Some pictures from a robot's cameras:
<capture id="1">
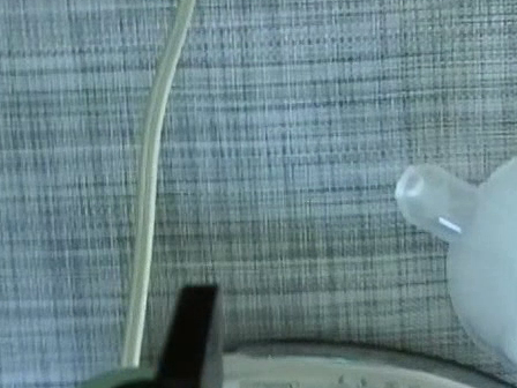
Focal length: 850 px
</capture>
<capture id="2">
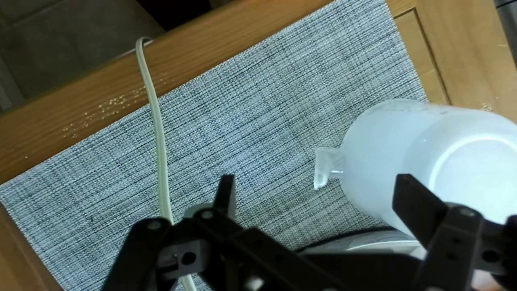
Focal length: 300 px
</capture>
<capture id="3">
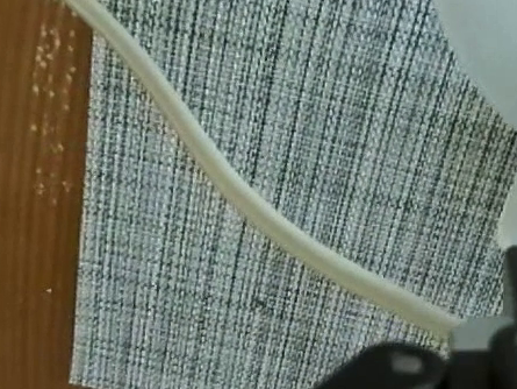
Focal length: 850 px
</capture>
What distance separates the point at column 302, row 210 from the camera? The point at column 302, row 210 lies at roughly 13.5 inches from the camera.
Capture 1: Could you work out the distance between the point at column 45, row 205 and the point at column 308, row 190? In the real scene, the point at column 45, row 205 and the point at column 308, row 190 are separated by 5.7 inches, point to point.
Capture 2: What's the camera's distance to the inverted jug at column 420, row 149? The inverted jug at column 420, row 149 appears at a camera distance of 8.5 inches.
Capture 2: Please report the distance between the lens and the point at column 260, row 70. The depth at the point at column 260, row 70 is 12.0 inches.
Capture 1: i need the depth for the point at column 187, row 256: The distance between the lens and the point at column 187, row 256 is 18.4 inches.
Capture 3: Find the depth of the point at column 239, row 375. The depth of the point at column 239, row 375 is 15.4 inches.
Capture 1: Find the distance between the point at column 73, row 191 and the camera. Measured from the camera, the point at column 73, row 191 is 18.5 inches away.
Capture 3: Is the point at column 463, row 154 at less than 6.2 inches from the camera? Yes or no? No.
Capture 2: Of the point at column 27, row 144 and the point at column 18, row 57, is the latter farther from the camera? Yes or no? Yes.
